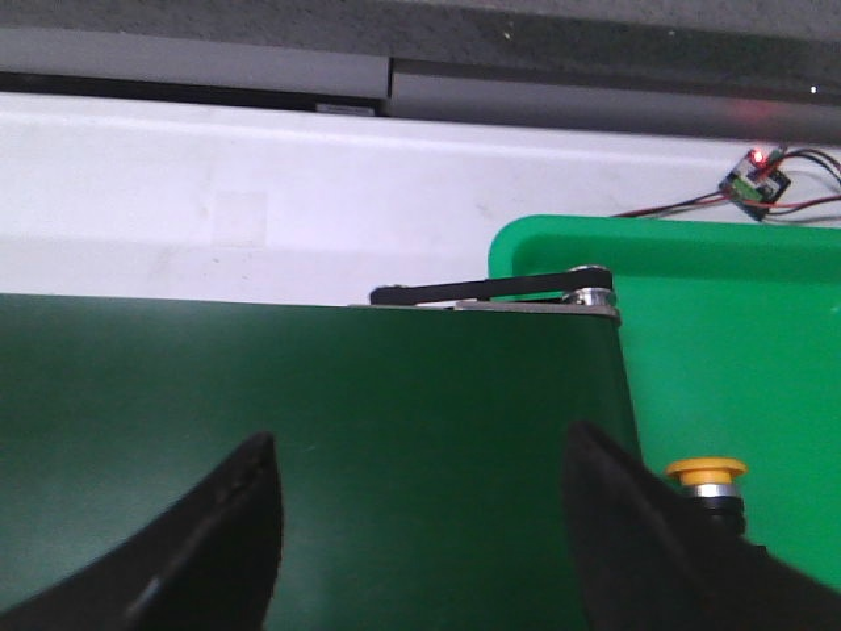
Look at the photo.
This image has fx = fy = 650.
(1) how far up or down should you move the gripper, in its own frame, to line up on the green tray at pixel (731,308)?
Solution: Move the gripper 7.1 centimeters down.
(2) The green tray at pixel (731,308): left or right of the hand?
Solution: Confirmed: right.
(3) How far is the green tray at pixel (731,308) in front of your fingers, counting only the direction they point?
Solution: 27.0 centimeters or so.
